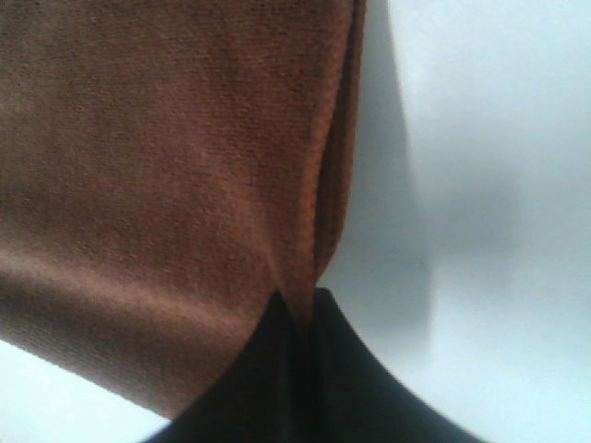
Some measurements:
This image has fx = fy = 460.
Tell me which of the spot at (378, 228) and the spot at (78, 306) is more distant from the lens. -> the spot at (78, 306)
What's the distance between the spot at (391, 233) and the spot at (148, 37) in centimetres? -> 9.4 cm
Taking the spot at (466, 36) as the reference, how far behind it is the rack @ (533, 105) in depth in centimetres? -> not visible
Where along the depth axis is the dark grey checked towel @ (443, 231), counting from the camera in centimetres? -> no dark grey checked towel in view
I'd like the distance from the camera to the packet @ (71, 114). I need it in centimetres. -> not in view
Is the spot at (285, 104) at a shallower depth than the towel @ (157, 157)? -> yep
